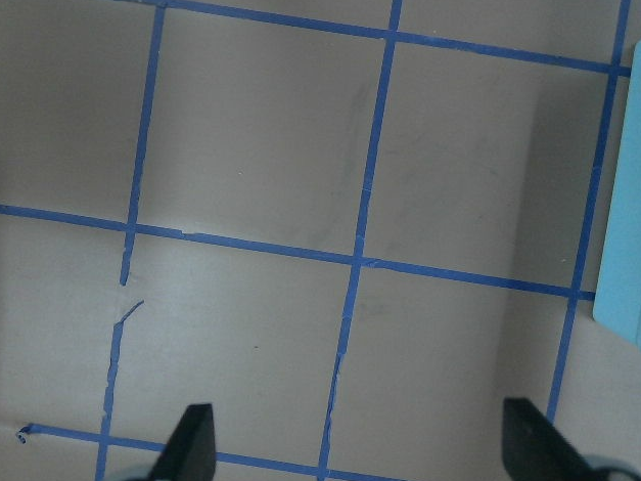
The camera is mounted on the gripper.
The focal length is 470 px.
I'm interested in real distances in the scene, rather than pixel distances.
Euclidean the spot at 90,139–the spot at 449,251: 15.9 inches
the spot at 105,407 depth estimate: 20.9 inches
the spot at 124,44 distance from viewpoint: 19.6 inches
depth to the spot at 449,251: 20.1 inches
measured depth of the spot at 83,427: 21.0 inches
